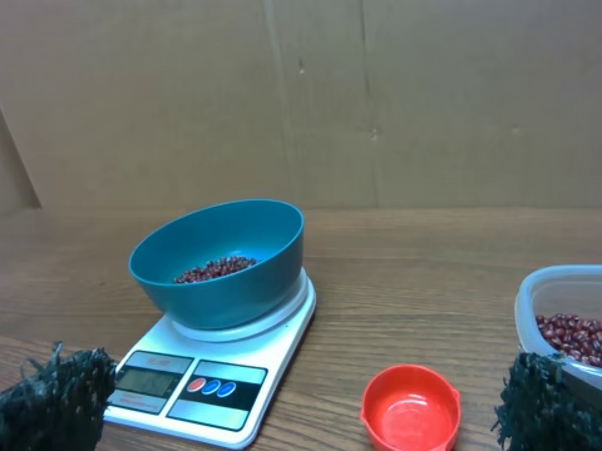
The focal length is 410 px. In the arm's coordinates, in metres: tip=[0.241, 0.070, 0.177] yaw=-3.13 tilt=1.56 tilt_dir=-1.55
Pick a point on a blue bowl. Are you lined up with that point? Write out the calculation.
Blue bowl: at (253, 227)
Spot straight below the gripper: below the picture
Error right in the picture ≈ -0.090 m
Error up in the picture ≈ 0.348 m
Picture right, in the arm's axes = (cos(yaw), sin(yaw)) = (cos(-3.13), sin(-3.13)) = (-1.000, -0.012)
Picture up, in the arm's axes = (-sin(yaw), cos(yaw)) = (0.012, -1.000)
Move = error right × picture right + error up × picture up = -0.090 × (-1.000, -0.012) + 0.348 × (0.012, -1.000) = (0.094, -0.347) m
Target = tip + move = (0.241, 0.070) + (0.094, -0.347) = (0.335, -0.277) m
Distance to move = √(0.094² + (-0.347)²) = 0.360 m
Lined up (within 0.02 m)? 0.360 ≥ 0.02, so no
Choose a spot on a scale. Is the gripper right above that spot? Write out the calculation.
Scale: at (200, 376)
Spot straight below the gripper: below the picture
Error right in the picture ≈ -0.124 m
Error up in the picture ≈ 0.181 m
Picture right, in the arm's axes = (cos(yaw), sin(yaw)) = (cos(-3.13), sin(-3.13)) = (-1.000, -0.012)
Picture up, in the arm's axes = (-sin(yaw), cos(yaw)) = (0.012, -1.000)
Move = error right × picture right + error up × picture up = -0.124 × (-1.000, -0.012) + 0.181 × (0.012, -1.000) = (0.126, -0.180) m
Target = tip + move = (0.241, 0.070) + (0.126, -0.180) = (0.367, -0.110) m
Distance to move = √(0.126² + (-0.180)²) = 0.220 m
Lined up (within 0.02 m)? 0.220 ≥ 0.02, so no
